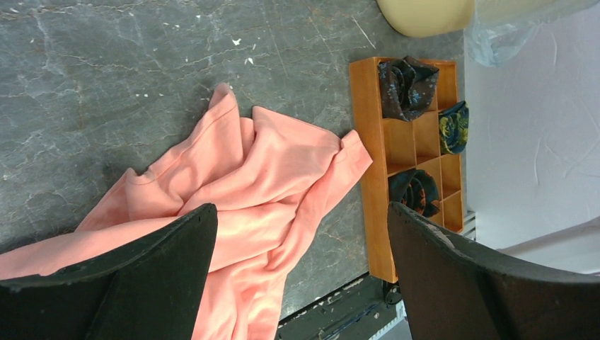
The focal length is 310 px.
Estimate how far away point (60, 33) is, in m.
0.243
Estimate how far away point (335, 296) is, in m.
0.466
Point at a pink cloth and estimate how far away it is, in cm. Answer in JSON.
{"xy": [265, 166], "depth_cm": 34.2}
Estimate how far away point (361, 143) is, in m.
0.458
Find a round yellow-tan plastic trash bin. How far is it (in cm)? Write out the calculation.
Location: (422, 18)
Opposite edges: (385, 18), (470, 18)
Size in pixels = 470 - 385 = 85 px
Actual size ≈ 12.7 cm
Depth = focal length * actual size / size in pixels = 310 * 12.7 / 85 = 46.3 cm
